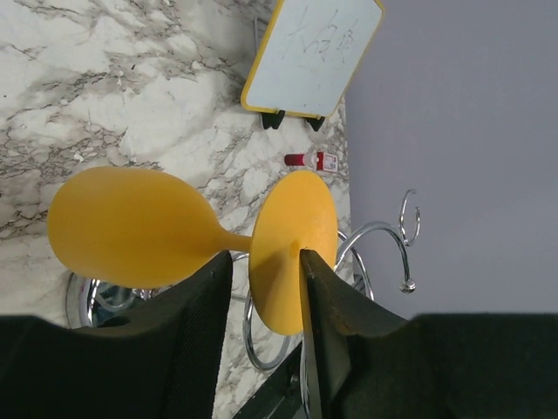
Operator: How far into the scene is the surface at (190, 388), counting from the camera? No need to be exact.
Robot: 3 inches.
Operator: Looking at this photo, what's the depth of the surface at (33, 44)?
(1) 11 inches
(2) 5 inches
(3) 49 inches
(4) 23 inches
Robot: 1
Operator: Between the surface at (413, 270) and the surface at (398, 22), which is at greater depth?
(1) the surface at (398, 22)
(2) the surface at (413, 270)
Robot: 2
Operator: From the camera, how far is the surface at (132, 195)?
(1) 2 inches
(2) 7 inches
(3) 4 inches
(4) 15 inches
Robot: 2
